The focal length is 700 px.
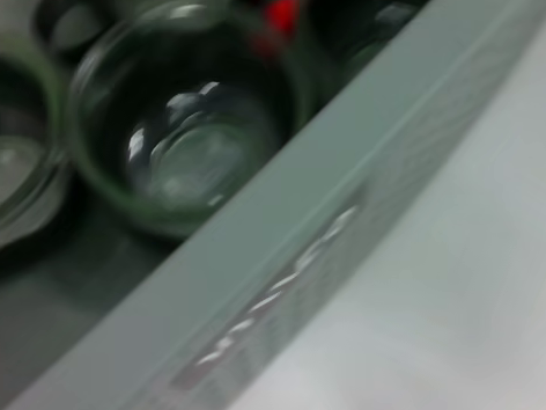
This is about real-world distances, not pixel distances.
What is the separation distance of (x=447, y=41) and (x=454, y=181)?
167 mm

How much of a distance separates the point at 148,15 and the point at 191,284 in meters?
0.16

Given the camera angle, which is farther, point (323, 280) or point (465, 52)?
point (323, 280)

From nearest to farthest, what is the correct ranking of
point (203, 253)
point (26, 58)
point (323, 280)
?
1. point (203, 253)
2. point (323, 280)
3. point (26, 58)

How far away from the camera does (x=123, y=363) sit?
3.66 inches

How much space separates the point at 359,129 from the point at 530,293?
176 millimetres

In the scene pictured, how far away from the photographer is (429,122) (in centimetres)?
15.9

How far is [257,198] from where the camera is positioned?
9.9 cm

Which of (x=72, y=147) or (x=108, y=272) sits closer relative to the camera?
(x=72, y=147)

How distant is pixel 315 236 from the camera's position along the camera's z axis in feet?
0.47

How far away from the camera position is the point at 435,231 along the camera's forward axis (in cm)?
26.0

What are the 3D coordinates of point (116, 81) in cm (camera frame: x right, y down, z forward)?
(-5.1, -4.1, 23.6)

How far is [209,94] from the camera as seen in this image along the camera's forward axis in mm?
262

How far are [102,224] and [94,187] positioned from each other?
0.160 feet

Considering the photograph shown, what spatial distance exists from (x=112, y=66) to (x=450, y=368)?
6.03 inches

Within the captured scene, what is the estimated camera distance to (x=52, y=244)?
246 mm

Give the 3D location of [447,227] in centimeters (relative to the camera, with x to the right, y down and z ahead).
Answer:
(6.5, 0.8, 26.0)

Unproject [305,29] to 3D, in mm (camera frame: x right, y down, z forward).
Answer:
(11, -59, 241)

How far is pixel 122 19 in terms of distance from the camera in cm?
23.9

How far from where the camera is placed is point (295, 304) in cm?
18.4

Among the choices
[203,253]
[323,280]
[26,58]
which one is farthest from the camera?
[26,58]

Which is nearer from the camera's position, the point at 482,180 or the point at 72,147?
the point at 72,147

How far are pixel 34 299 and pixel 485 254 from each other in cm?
16.2
